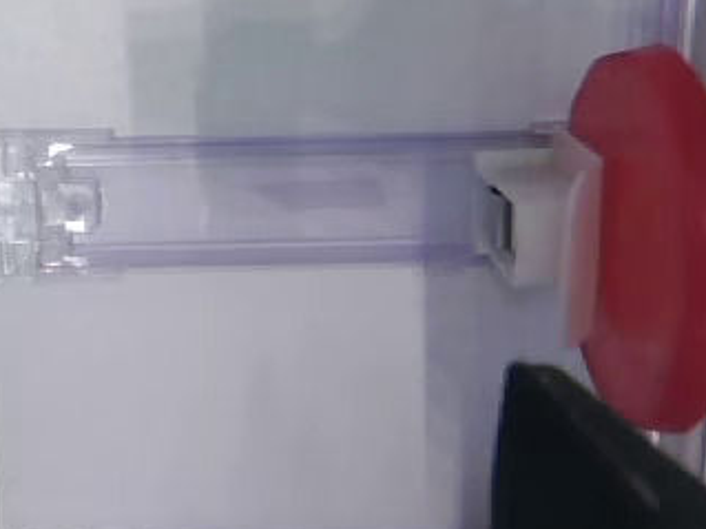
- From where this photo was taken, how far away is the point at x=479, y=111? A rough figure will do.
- Roughly 27cm.
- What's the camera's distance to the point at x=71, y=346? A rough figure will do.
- Roughly 28cm.
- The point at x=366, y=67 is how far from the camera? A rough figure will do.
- Roughly 26cm.
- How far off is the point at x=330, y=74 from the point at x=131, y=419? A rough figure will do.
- Roughly 11cm.
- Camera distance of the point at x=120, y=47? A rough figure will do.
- Roughly 26cm.
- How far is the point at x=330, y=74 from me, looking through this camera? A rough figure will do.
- Roughly 26cm.
